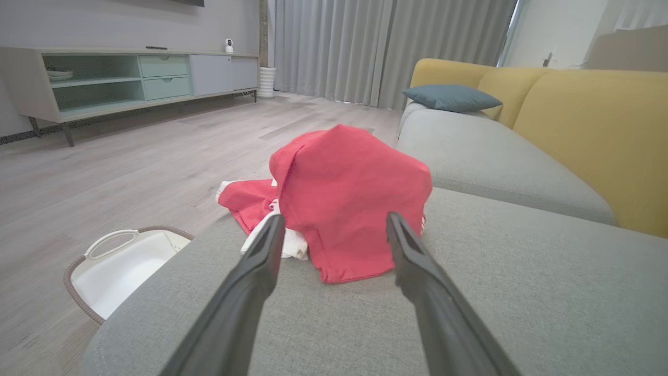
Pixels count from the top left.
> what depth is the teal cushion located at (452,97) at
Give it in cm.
Approx. 158.2 centimetres
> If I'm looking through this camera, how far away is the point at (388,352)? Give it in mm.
Approx. 209 millimetres
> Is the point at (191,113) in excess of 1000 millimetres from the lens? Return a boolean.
True
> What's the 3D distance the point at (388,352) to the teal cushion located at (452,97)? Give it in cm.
Approx. 171.9 centimetres
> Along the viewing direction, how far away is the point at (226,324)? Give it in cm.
Approx. 6.1 centimetres
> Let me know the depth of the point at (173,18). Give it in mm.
Approx. 2092 millimetres
